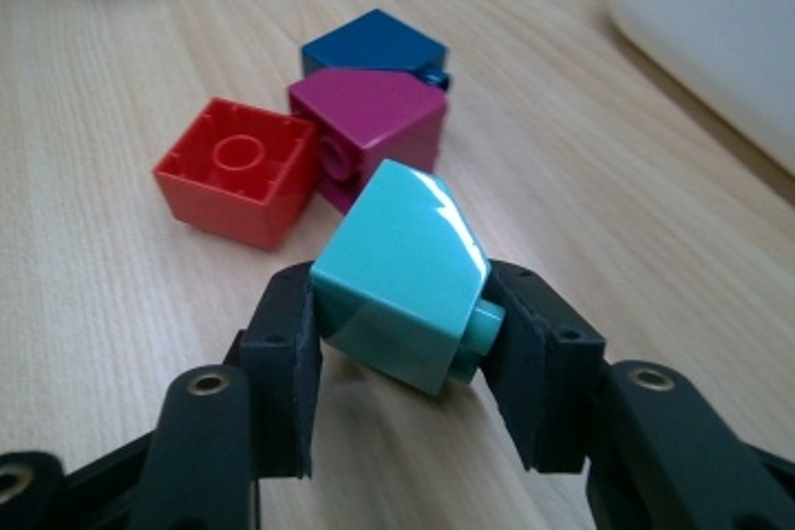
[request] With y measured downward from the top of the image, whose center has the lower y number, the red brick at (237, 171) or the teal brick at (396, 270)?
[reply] The red brick.
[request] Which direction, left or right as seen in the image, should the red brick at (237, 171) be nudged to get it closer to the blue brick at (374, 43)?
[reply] Right.
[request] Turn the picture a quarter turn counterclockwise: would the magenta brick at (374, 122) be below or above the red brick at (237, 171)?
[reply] Above.
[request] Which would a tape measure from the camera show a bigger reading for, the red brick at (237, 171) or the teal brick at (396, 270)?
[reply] The red brick.
